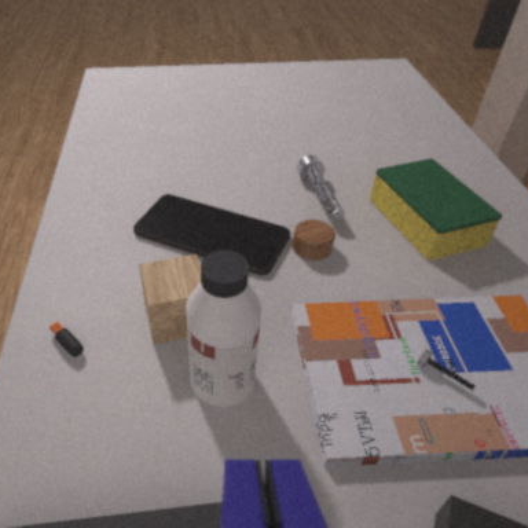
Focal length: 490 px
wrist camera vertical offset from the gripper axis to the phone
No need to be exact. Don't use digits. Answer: up two centimetres
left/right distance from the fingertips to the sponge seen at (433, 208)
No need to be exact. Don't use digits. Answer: right twenty centimetres
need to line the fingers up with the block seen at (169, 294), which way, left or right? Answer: left
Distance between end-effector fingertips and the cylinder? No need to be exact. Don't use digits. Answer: thirty-nine centimetres
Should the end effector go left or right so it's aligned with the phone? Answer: left
